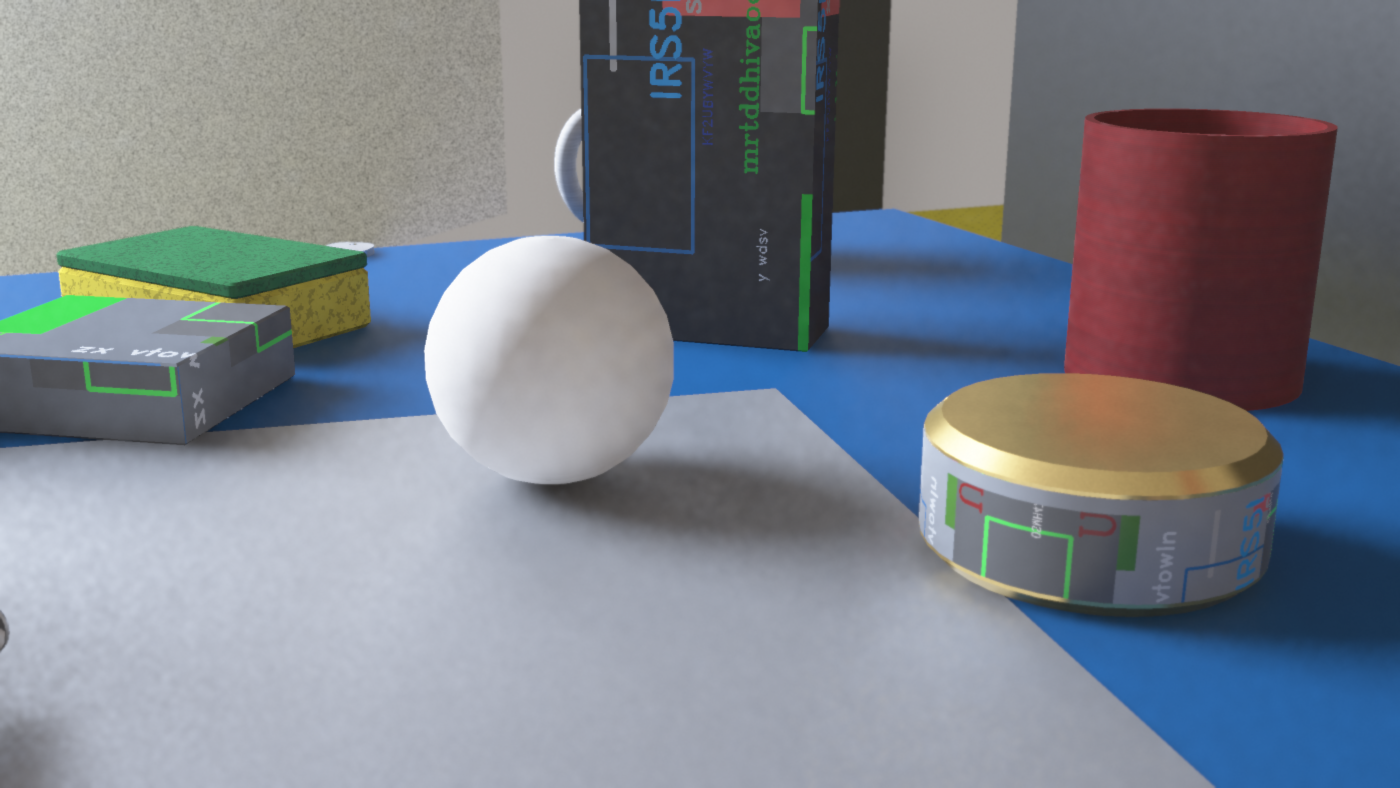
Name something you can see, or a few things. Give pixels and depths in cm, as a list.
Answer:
- ball (549, 360): 36.6 cm
- mug (1199, 249): 45.8 cm

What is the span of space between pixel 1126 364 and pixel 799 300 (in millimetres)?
121

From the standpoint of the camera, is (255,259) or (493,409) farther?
(255,259)

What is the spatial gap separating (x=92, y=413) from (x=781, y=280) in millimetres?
241

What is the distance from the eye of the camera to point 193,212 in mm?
4088

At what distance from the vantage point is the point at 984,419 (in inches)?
13.82

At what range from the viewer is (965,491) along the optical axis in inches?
13.19

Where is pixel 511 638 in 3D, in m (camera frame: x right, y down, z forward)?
(-0.041, 0.054, 0.315)

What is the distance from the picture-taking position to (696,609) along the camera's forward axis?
12.96 inches

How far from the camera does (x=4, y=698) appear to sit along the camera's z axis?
11.38 inches

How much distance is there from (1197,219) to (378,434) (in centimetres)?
26.7

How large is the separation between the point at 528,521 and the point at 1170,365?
0.736ft

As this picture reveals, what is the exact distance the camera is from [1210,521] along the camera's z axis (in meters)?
0.32

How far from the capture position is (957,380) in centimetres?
50.6

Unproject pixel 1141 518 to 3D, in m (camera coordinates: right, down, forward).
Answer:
(0.097, 0.027, 0.315)

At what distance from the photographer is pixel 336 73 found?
14.999ft

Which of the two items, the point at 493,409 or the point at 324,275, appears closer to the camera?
the point at 493,409

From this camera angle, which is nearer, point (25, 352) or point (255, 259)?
point (25, 352)
